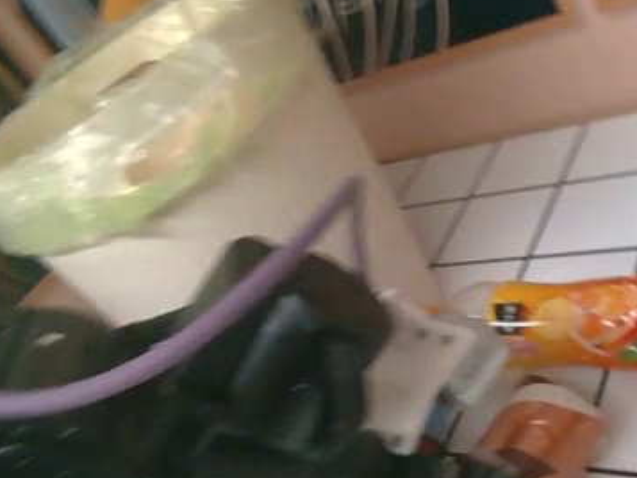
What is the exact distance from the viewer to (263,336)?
9.93 inches

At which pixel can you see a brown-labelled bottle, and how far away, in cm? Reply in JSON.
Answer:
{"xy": [546, 436], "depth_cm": 37.7}

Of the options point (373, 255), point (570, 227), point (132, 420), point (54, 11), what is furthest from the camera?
point (54, 11)

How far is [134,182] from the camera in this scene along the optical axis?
41.0cm

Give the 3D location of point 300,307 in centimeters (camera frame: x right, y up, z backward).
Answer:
(-0.6, -2.4, -24.6)

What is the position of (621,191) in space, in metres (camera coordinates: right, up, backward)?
(0.261, 0.041, -0.592)

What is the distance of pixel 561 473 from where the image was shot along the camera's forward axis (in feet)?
1.208

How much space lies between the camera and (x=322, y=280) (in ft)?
0.876

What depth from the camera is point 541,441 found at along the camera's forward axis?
1.232ft

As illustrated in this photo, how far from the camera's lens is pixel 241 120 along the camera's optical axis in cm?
41.4

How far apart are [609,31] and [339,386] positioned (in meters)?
0.530

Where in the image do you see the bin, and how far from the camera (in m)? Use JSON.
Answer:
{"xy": [168, 136], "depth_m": 0.405}

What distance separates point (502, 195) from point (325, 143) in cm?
27.8

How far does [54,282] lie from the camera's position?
908 millimetres

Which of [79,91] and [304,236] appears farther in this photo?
[79,91]

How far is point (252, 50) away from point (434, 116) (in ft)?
1.388

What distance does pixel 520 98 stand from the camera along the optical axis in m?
0.737

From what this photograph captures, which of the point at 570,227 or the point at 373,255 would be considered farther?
the point at 570,227

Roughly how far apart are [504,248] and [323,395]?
401 millimetres

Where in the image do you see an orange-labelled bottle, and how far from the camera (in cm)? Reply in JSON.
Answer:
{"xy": [605, 323], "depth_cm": 41.2}
